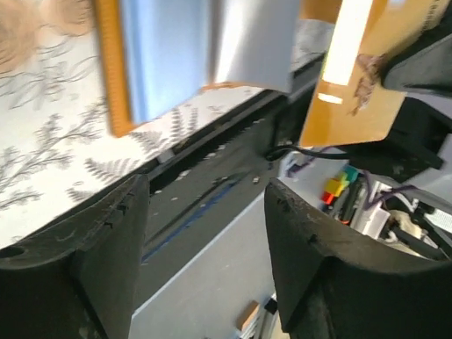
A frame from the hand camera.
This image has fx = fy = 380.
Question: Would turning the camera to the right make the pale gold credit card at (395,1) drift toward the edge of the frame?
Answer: No

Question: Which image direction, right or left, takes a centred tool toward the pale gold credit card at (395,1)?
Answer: Right

